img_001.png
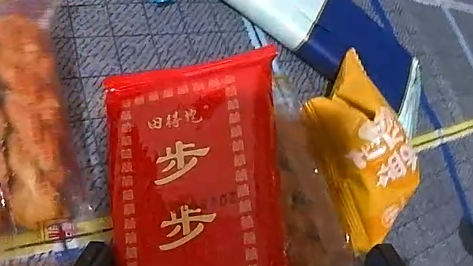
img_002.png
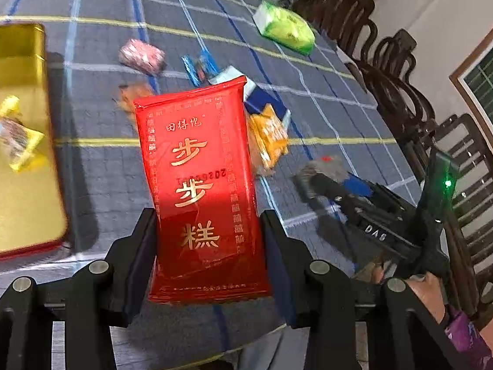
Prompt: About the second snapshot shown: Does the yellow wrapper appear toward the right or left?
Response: Left

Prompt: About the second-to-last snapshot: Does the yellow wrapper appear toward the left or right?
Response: Right

